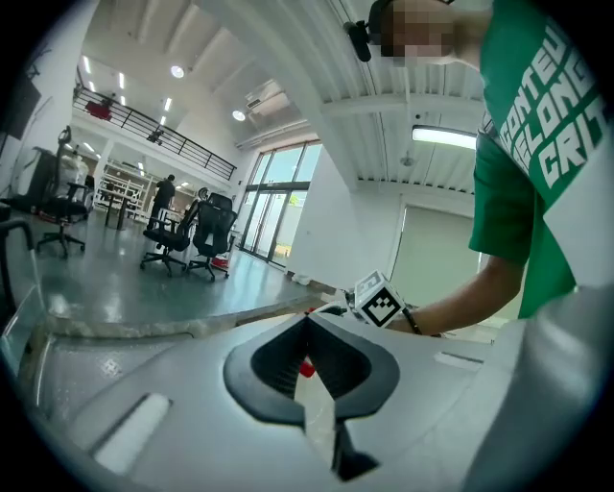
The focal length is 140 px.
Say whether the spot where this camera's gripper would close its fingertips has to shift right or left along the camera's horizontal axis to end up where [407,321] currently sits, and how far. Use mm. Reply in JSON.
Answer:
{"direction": "right", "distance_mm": 185}

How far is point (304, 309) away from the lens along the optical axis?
206.6 cm

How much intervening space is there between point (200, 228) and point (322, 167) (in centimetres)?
326.9

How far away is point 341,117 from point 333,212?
2.007 m

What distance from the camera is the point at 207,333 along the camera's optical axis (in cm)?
99.5

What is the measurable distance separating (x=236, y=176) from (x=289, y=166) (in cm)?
291.5

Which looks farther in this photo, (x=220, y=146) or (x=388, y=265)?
(x=220, y=146)

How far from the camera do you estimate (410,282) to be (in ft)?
7.964

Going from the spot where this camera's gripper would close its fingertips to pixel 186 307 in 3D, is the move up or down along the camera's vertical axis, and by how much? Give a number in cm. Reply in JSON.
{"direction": "down", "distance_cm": 50.6}

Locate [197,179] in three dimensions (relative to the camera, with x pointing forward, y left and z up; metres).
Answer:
(4.996, 4.643, 2.721)

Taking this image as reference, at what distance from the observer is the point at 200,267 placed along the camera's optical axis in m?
1.830

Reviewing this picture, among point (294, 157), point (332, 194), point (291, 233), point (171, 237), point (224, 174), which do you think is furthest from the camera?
point (224, 174)

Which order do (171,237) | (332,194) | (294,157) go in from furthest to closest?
(294,157)
(332,194)
(171,237)

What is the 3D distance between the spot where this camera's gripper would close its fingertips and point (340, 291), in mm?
2962

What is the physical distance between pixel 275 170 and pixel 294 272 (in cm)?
391.5

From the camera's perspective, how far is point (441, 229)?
2255mm

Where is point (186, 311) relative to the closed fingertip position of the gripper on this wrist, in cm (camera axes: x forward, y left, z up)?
(83.2, 101.3, -52.0)

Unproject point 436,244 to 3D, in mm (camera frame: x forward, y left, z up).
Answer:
(2270, -2532, -23)

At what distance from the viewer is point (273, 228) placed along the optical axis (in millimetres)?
4618

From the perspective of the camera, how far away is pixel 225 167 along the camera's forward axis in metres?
5.775

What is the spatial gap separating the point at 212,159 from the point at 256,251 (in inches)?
182.10

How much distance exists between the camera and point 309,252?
3.443 m

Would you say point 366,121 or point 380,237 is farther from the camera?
point 380,237

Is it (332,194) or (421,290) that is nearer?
(421,290)

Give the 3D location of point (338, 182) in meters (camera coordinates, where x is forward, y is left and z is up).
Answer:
(3.339, -0.762, 1.494)

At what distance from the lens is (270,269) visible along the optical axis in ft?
12.011

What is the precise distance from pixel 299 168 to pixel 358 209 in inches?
105.22
